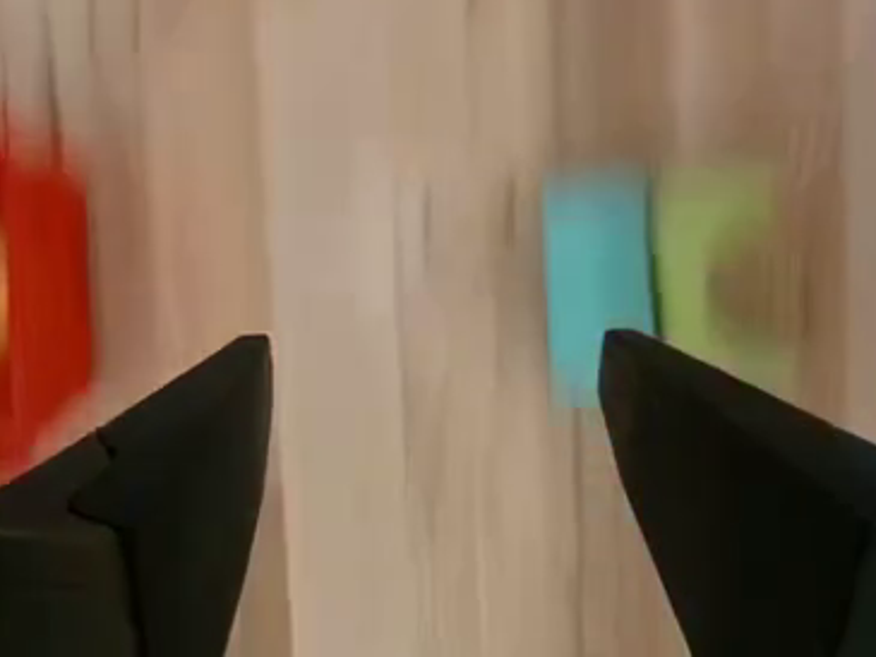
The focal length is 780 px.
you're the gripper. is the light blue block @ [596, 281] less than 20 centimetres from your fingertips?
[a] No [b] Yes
b
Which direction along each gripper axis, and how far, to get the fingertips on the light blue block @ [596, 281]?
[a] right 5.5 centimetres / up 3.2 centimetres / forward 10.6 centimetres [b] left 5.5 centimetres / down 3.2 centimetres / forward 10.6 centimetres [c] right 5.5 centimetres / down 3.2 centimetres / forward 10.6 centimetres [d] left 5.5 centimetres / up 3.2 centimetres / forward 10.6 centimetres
c
